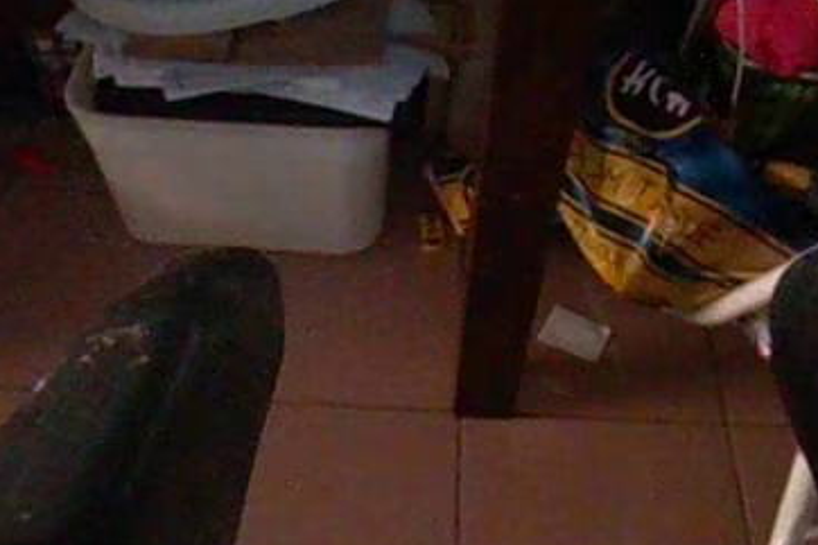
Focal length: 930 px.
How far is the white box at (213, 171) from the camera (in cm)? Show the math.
Real size ≈ 30.7 cm
Endpoints: (88, 143), (383, 211)
Size in pixels = √((383 − 88)² + (211 − 143)²) = 303 px
Depth = focal length × real size ÷ size in pixels = 930 × 30.7 ÷ 303 = 94.2 cm
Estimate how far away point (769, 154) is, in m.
0.988
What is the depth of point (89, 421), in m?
0.066
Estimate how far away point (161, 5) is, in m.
0.838
